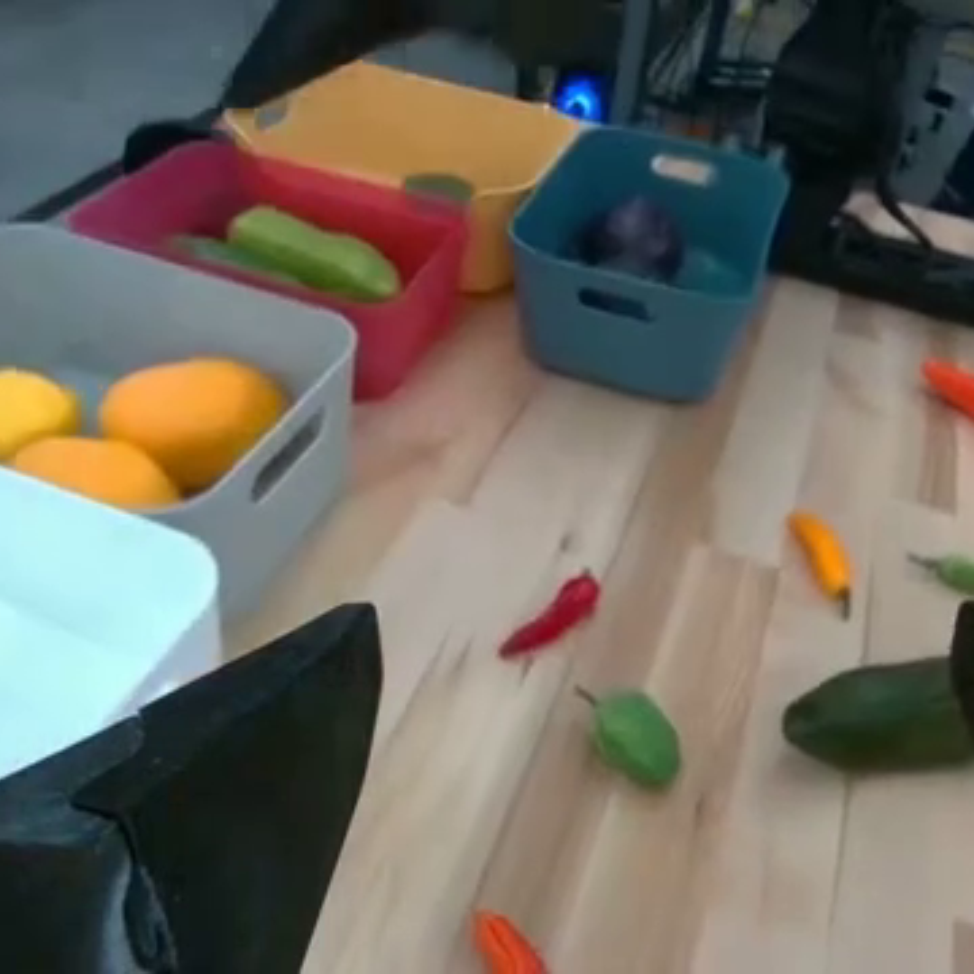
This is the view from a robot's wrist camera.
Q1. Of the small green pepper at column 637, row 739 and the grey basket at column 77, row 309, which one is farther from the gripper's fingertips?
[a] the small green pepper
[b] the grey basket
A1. [b] the grey basket

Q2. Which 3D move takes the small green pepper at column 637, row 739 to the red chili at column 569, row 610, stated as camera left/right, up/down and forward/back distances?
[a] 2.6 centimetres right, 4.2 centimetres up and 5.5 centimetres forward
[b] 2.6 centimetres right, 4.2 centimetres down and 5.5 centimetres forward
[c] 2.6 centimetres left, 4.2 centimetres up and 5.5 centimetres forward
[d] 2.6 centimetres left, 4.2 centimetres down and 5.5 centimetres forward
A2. [c] 2.6 centimetres left, 4.2 centimetres up and 5.5 centimetres forward

